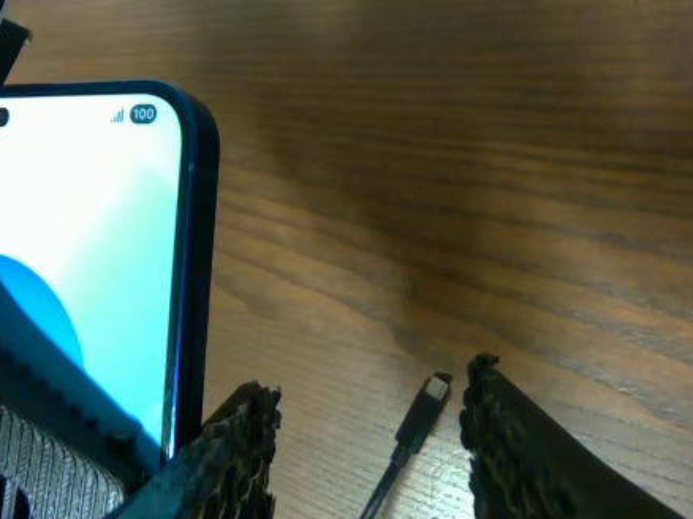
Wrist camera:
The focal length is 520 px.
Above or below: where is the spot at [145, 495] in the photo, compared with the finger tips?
The spot at [145, 495] appears below the finger tips in the photo.

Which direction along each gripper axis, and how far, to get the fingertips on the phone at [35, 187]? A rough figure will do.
The gripper should go 5 centimeters left, 4 centimeters up and 1 centimeter forward.

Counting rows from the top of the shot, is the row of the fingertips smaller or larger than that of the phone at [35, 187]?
The row number is larger for the fingertips.

